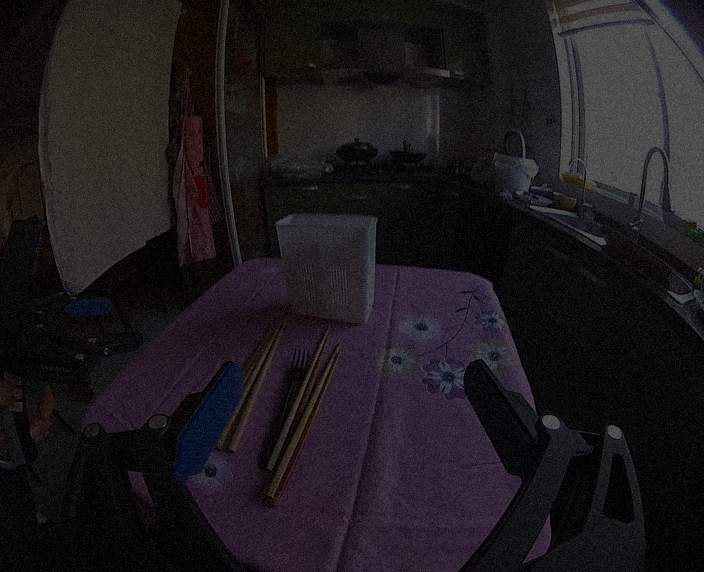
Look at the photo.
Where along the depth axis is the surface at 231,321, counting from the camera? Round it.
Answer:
17 inches
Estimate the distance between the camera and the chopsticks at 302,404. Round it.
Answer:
11 inches
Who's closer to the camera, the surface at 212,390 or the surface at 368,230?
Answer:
the surface at 212,390
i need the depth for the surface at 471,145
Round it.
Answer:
78 inches
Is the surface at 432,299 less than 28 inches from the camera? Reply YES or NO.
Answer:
YES
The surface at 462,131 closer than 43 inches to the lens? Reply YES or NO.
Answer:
NO
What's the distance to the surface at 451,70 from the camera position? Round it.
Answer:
56 inches
